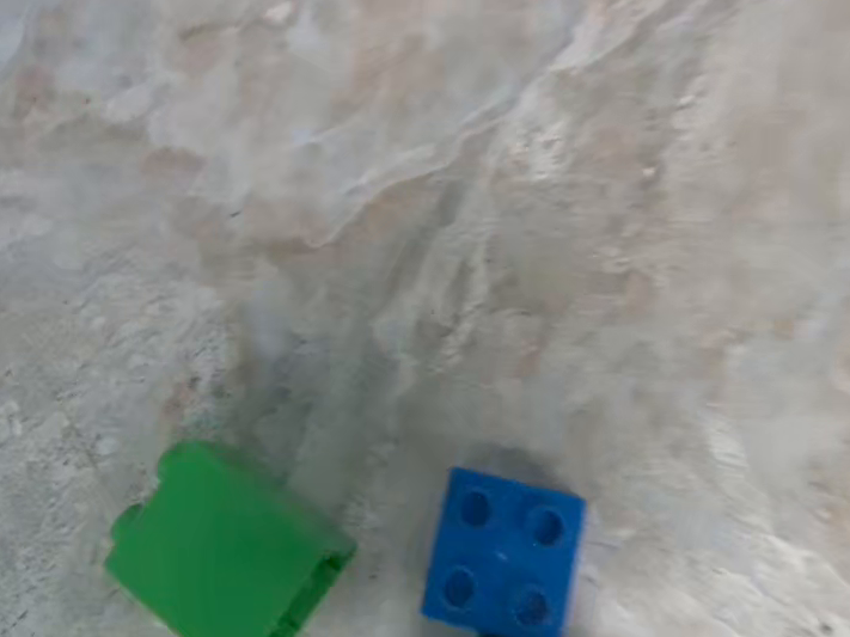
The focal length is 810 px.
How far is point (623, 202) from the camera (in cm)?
21.2
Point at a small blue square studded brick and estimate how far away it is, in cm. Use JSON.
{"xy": [502, 565], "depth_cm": 17.8}
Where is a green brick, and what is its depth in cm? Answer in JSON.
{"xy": [224, 556], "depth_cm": 17.2}
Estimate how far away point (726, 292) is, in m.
0.205
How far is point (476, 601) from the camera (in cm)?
17.5
